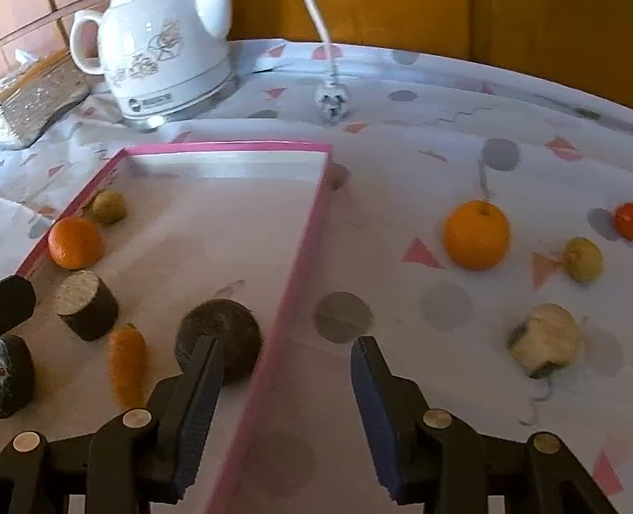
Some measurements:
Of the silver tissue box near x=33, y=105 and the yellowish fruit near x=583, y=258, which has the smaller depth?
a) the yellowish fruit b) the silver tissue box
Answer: a
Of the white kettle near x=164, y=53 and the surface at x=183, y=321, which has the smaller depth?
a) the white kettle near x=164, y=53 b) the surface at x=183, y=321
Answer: b
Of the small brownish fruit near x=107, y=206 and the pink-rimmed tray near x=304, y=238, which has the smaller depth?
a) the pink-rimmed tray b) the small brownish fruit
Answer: a
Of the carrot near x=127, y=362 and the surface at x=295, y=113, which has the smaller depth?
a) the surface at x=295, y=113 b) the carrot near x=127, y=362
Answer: b
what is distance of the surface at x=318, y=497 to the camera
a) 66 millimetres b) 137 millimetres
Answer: b
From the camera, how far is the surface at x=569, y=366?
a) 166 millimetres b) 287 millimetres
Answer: a
